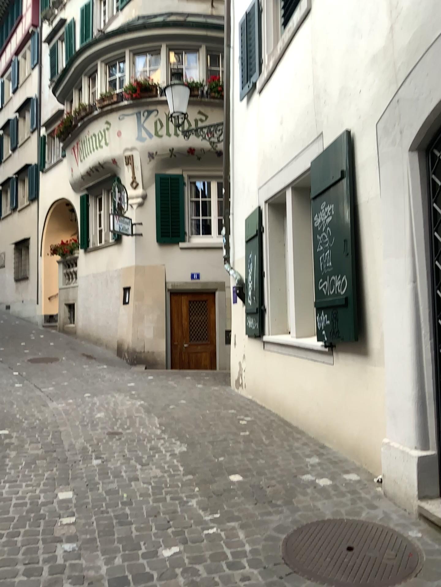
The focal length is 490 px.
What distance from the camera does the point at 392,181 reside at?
3.23 meters

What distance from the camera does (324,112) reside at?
432 centimetres

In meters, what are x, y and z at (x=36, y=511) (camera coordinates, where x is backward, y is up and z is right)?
(-3.08, -1.41, -1.15)

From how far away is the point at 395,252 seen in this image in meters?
3.18

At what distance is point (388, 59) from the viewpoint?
10.7 ft

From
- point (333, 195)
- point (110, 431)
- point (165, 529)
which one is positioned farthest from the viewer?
point (110, 431)

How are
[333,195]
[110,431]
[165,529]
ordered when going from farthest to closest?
[110,431] > [333,195] > [165,529]

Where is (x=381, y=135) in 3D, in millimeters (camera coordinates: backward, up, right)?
(-3371, 1045, 1112)

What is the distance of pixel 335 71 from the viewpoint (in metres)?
4.07

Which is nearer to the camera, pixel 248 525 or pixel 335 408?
pixel 248 525

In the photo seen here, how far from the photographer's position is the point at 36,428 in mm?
4867

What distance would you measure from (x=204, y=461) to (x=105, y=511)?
109cm

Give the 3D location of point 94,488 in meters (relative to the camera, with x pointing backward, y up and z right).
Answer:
(-3.48, -1.43, -0.89)

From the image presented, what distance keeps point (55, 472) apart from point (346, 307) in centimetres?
261

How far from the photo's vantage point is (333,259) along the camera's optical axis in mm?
4129

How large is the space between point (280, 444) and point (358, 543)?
1.77m

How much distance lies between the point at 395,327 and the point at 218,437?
7.24 ft

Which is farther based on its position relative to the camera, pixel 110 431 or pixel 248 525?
pixel 110 431

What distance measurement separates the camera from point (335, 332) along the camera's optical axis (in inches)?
162

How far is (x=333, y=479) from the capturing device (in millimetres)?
3578

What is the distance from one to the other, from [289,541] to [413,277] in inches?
67.2

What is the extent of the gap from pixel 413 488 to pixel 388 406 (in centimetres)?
52
